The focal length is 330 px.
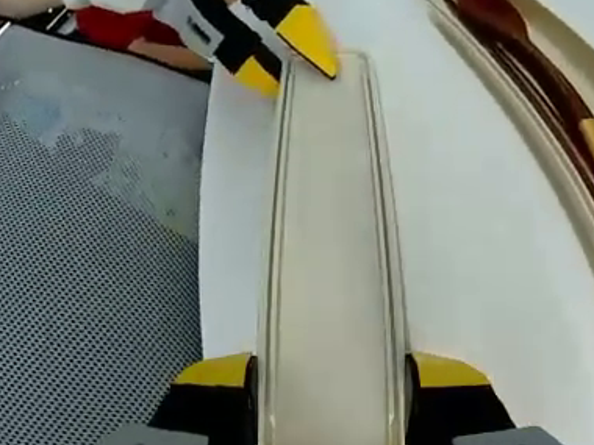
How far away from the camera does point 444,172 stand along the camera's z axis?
0.141 metres

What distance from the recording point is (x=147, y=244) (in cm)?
23.6

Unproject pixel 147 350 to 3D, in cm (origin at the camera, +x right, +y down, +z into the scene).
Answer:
(-10.7, 9.1, 20.5)

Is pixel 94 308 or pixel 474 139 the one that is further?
pixel 94 308

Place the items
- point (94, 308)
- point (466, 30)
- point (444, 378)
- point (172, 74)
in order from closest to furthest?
point (444, 378) < point (466, 30) < point (94, 308) < point (172, 74)

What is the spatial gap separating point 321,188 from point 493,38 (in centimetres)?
12.6

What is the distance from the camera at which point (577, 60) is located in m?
0.099

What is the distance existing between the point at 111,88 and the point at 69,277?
177 millimetres

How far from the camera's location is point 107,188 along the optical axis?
0.751ft

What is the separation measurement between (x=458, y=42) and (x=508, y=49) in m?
0.040

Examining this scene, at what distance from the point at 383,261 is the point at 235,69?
0.148 m

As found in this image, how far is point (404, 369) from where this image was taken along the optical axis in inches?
4.39

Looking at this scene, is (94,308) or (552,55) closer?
(552,55)

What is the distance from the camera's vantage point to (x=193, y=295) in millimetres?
241

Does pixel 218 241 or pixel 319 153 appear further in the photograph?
pixel 218 241

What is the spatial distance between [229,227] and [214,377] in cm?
13.6

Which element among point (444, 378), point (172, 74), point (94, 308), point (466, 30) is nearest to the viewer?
point (444, 378)

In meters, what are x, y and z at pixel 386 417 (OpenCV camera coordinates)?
(0.032, 0.075, 0.106)

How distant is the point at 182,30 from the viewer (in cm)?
18.6

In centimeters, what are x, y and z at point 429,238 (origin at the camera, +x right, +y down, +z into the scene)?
(5.7, 0.7, 13.5)

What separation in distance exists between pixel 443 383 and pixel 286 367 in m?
0.061

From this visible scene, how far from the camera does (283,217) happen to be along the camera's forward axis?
15.0 centimetres

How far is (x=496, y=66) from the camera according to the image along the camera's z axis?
0.129m
